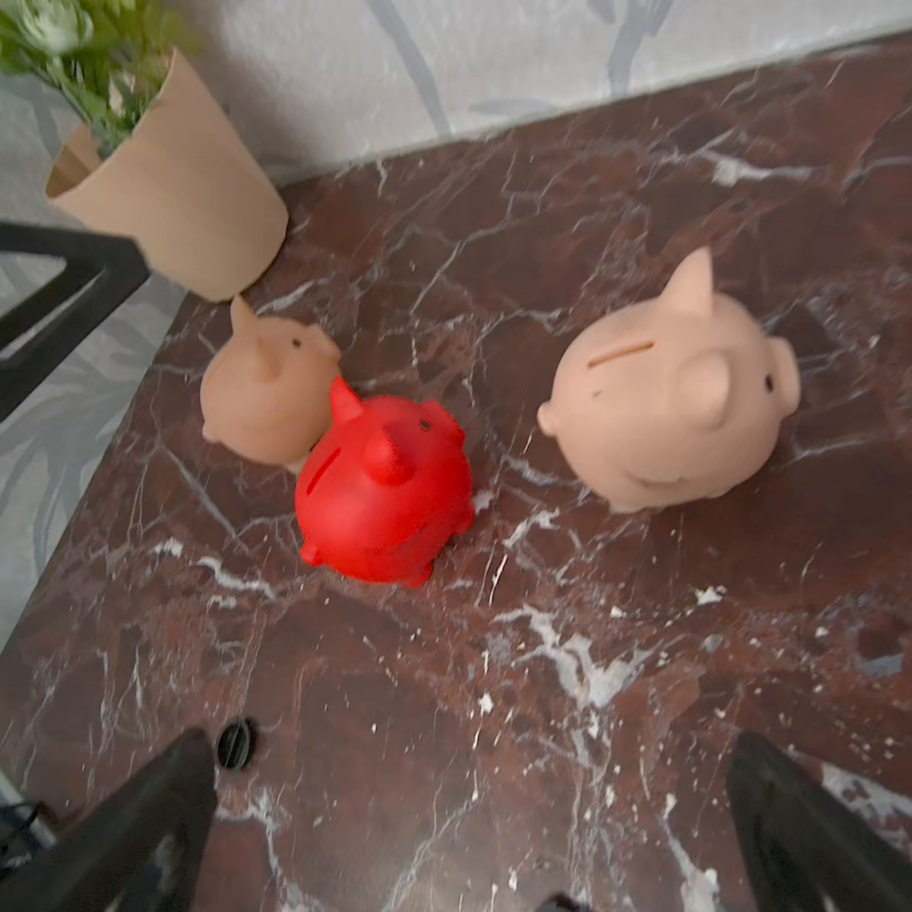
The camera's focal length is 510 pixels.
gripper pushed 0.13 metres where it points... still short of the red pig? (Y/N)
Y
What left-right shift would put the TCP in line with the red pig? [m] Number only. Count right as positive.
-0.049
